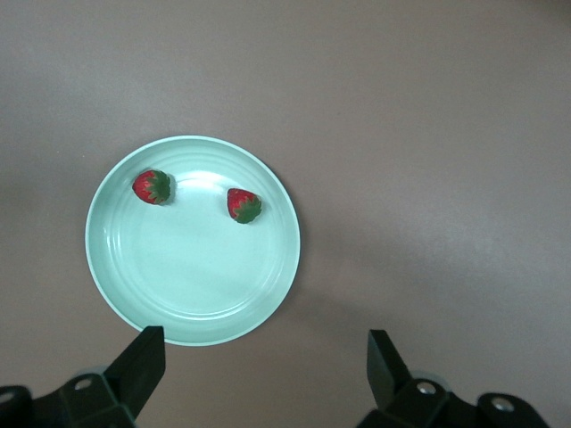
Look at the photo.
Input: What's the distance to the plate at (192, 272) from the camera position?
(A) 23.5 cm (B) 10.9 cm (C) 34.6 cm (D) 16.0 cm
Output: C
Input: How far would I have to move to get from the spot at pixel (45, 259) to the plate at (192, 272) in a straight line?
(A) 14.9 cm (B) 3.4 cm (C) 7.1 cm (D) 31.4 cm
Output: A
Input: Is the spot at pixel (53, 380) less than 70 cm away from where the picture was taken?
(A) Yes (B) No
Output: A
